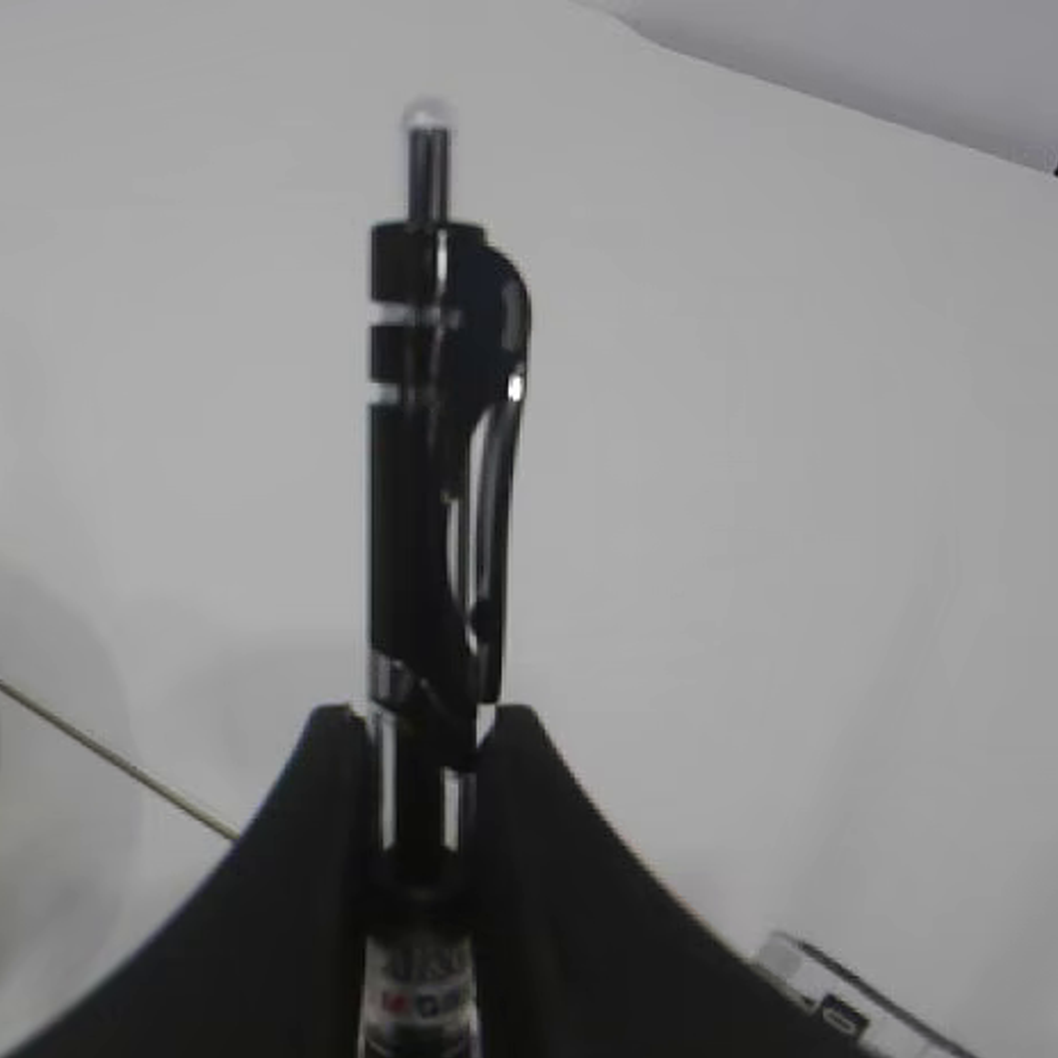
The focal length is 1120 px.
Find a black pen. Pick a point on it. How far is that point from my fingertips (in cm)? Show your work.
Where the fingertips would meet: pixel (415, 737), depth ≈ 12.1 cm
Black pen: pixel (450, 336), depth ≈ 10.5 cm
Forward = object depth - fingertip depth = 10.5 - 12.1 = -1.6 cm
Right of the fingertips ≈ 0.3 cm
Down from the fingertips ≈ -4.1 cm
Total distance = √(forward² + right² + down²) = √((-1.6)² + 0.3² + (-4.1)²) = 4.4 cm
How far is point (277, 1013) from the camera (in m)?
0.066
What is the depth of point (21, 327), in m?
0.440
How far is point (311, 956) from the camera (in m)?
0.074
